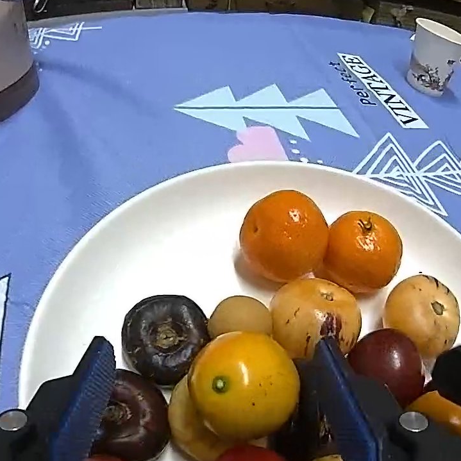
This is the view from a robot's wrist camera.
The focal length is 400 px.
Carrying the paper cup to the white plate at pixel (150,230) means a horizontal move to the left in the frame.
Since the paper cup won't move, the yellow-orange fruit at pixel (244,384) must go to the right in the image to meet it.
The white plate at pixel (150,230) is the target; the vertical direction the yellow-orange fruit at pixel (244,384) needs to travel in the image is up.
